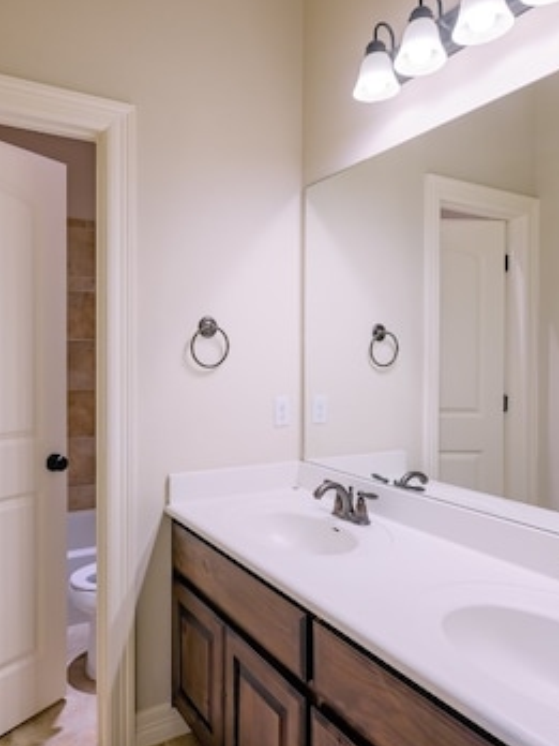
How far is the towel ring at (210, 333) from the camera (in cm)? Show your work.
Edges: (209, 315), (209, 370)
True span ≈ 18.8 cm
Span in pixels = 370 - 315 = 55 px
Focal length ≈ 550 px
Depth = focal length · true span / span in pixels = 550 · 18.8 / 55 = 188.0 cm
